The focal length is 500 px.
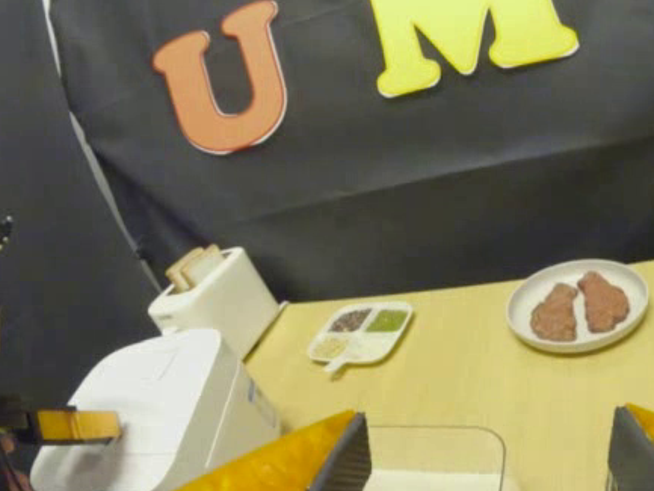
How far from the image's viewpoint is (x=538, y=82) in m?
0.709

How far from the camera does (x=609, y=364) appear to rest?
484mm

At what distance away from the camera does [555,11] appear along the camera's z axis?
65.6cm

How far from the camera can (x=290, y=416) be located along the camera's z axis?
65.1cm

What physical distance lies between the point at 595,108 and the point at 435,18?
335 mm

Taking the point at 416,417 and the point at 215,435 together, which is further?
the point at 416,417

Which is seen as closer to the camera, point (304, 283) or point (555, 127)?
point (555, 127)

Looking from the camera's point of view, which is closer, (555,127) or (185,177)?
(555,127)

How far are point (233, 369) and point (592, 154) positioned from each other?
0.665 metres

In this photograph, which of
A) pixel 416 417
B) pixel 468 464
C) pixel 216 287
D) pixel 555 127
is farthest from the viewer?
pixel 216 287

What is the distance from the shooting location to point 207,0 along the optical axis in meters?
0.849

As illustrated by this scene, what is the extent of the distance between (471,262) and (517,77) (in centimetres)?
39.3

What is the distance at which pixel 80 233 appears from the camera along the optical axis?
973mm

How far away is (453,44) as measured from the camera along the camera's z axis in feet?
2.482

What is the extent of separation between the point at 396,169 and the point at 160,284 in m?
0.643

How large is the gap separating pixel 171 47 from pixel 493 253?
81.4 cm

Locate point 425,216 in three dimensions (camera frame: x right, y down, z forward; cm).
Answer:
(18.0, -6.0, 88.0)

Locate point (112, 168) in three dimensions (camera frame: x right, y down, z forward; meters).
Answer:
(-0.517, -0.190, 1.044)

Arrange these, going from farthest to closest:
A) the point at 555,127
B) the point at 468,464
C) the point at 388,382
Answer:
1. the point at 555,127
2. the point at 388,382
3. the point at 468,464

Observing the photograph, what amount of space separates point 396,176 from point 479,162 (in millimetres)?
156

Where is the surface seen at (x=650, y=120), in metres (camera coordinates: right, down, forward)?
(0.514, -0.239, 0.636)

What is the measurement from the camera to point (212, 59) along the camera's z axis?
0.909 metres

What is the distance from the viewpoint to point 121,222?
3.283ft
